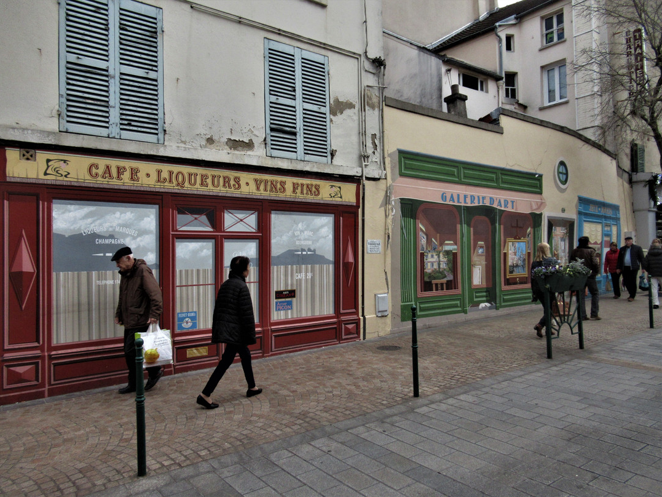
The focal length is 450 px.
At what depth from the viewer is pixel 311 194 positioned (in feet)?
26.3

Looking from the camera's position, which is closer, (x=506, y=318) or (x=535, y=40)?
(x=506, y=318)

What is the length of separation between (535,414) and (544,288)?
318 cm

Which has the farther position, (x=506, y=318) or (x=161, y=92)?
(x=506, y=318)

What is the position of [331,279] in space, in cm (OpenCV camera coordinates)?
(1, 58, 835)

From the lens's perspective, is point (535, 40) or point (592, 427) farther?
point (535, 40)

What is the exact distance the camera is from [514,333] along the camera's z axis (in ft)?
30.4

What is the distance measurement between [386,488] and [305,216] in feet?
17.6

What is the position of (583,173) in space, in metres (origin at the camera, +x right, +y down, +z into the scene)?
(8.64, -2.56, 15.29)

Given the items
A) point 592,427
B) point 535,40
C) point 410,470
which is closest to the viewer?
point 410,470

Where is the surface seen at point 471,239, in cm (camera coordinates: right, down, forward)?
(353, -22, 1124)

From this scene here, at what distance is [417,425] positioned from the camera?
4.47m

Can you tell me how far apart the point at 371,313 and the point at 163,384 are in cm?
431

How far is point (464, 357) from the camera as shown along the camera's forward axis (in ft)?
23.7

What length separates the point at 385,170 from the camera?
30.4ft

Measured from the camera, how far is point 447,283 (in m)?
10.6

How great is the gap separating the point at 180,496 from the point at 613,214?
61.7ft

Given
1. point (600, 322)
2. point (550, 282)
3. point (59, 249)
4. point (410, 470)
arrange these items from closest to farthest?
point (410, 470), point (59, 249), point (550, 282), point (600, 322)

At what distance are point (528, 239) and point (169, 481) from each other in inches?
474

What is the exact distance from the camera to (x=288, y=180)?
773cm

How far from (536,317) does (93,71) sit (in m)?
10.9

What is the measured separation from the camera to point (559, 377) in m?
6.05

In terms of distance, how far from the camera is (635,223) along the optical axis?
19008mm
